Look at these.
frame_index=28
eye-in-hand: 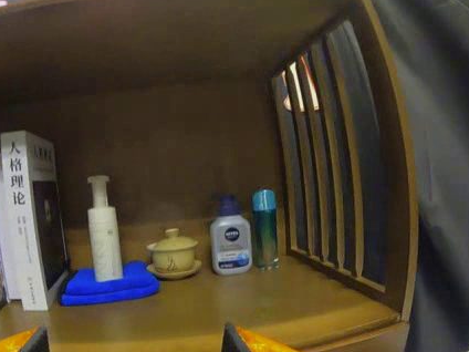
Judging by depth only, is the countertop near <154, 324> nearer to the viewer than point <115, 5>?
nope
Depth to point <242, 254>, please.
About 547 millimeters from the camera.
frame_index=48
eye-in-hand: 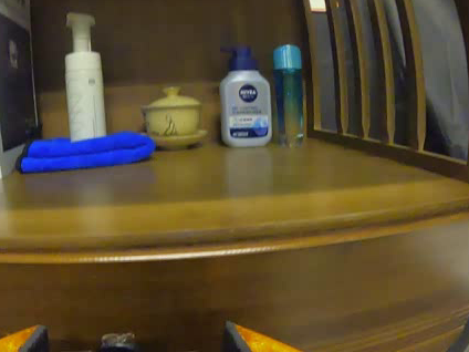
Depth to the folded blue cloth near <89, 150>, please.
About 328 millimeters.
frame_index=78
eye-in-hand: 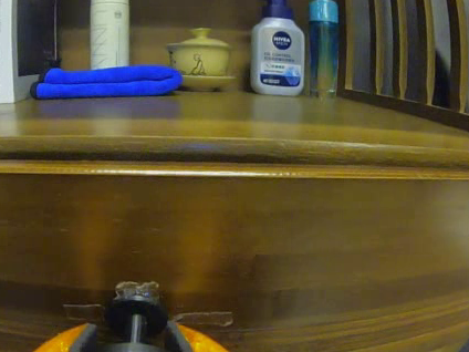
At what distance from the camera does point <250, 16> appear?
I'd estimate 456 millimeters.
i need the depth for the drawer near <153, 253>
I'd say 146 millimeters.
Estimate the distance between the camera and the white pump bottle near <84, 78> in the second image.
About 362 millimeters from the camera.
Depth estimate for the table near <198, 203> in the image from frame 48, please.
Its depth is about 221 millimeters.
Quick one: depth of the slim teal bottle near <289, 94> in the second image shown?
It's 441 millimeters away.
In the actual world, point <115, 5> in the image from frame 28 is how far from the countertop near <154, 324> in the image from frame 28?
approx 387 millimeters
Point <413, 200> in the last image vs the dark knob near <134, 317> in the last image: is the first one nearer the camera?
nope
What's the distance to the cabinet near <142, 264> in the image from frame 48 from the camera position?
158 millimeters or so.
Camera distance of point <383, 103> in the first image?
It's about 343 millimeters away.
